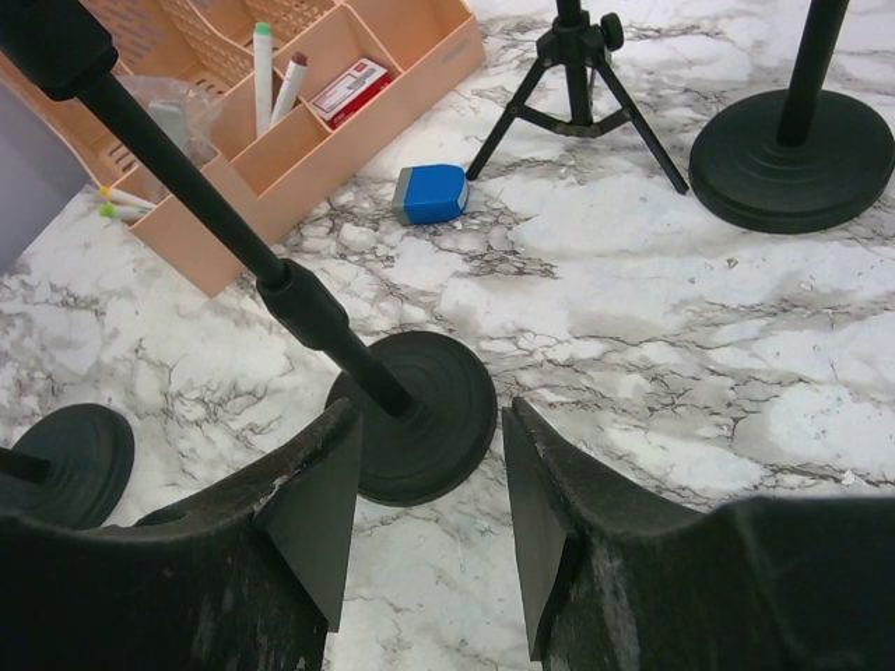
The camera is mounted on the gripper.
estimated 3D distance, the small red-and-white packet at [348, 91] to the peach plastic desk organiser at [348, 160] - 6 centimetres
